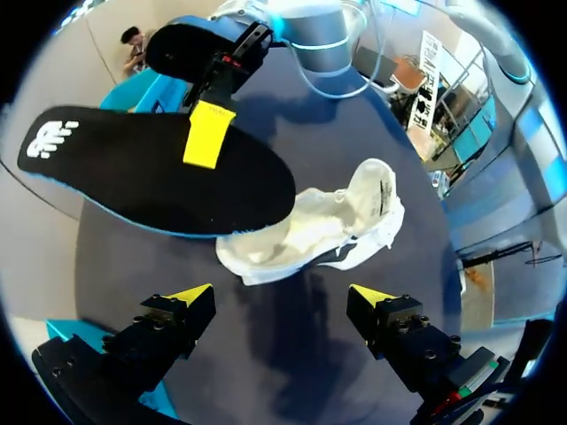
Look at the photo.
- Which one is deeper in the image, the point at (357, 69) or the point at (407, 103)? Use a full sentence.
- Ranking the point at (407, 103) and the point at (357, 69) by depth, the farther comes out as the point at (407, 103).
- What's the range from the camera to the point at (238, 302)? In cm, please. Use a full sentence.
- The distance between the lens and the point at (238, 302) is 26.3 centimetres.
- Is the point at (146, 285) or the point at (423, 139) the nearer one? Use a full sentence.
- Of the point at (423, 139) and the point at (146, 285), the one nearer the lens is the point at (146, 285).
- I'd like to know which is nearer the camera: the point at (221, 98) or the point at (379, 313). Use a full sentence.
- Comparing the point at (221, 98) and the point at (379, 313), the smaller distance from the camera belongs to the point at (379, 313).
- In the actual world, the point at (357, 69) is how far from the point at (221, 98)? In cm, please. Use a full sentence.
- As the crow flies, the point at (357, 69) to the point at (221, 98) is 155.0 centimetres.
